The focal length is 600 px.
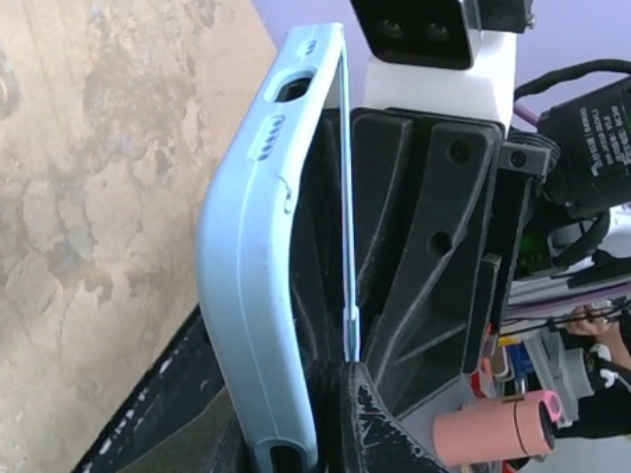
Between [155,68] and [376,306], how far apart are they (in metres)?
0.35

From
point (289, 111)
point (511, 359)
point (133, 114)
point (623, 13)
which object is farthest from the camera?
point (511, 359)

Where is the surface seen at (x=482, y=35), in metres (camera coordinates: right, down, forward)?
(0.060, -0.072, 0.218)

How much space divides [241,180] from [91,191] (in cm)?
34.0

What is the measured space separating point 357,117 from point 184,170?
280 mm

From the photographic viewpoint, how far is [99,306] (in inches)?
14.50

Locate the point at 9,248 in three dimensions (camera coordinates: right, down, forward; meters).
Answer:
(-0.165, 0.007, 0.328)

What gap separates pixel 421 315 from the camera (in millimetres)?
210

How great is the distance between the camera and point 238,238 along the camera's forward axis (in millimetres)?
73

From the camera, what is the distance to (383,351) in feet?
0.63

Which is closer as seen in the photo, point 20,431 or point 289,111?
point 289,111

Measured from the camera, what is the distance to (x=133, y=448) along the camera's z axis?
1.161 ft

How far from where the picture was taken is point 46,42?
1.294 ft

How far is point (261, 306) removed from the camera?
74 millimetres

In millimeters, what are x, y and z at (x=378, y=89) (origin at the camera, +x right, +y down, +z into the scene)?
(24, -56, 231)

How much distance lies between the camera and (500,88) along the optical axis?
0.721 feet

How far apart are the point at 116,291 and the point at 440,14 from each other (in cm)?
26.9

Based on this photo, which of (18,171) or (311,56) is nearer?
(311,56)

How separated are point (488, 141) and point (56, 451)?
27.0 cm

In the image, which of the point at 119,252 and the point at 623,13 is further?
the point at 623,13

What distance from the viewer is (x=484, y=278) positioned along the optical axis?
0.727 feet

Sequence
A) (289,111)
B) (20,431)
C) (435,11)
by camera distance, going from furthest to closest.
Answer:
(20,431), (435,11), (289,111)

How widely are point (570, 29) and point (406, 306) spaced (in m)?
0.52
